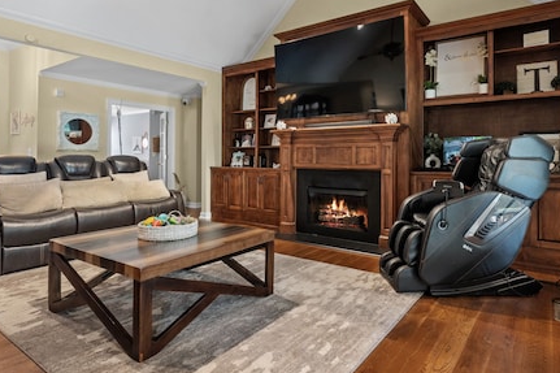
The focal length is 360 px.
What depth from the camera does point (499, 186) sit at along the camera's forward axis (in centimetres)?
249

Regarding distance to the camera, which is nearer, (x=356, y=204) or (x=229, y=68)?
(x=356, y=204)

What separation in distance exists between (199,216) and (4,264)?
128 inches

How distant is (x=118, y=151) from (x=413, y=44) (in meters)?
8.34

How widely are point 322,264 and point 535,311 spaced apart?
174 centimetres

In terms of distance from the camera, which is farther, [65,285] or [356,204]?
[356,204]

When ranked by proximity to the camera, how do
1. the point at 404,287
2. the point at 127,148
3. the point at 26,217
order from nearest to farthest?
the point at 404,287 → the point at 26,217 → the point at 127,148

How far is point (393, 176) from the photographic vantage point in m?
3.85

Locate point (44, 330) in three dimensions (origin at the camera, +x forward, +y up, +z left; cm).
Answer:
(234, -84, 138)

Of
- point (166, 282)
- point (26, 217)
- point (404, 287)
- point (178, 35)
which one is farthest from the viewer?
point (178, 35)

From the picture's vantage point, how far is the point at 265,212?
5.32m

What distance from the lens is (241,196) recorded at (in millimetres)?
5631

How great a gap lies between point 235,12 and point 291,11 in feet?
3.09

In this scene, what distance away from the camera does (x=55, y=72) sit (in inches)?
251

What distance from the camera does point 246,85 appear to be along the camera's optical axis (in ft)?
19.8

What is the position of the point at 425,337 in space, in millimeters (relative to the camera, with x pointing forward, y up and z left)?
(2129, -864, -853)

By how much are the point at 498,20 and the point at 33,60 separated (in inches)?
282

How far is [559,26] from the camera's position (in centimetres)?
334

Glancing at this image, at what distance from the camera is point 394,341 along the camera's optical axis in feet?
6.88

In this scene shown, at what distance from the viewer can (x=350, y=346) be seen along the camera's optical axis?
2.05 meters

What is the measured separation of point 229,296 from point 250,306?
24 cm

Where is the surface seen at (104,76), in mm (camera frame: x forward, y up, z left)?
(6523, 2008, 3116)

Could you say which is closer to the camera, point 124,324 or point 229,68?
point 124,324
